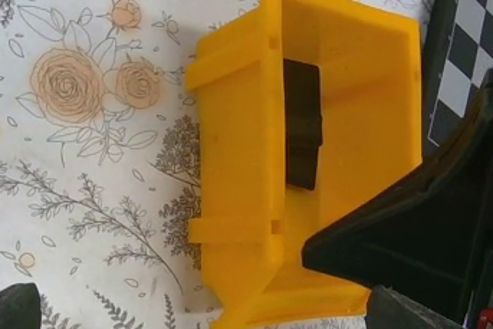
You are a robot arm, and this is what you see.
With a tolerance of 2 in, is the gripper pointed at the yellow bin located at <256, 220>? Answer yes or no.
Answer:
No
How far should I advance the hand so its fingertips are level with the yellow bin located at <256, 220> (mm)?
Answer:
It's 98 mm.
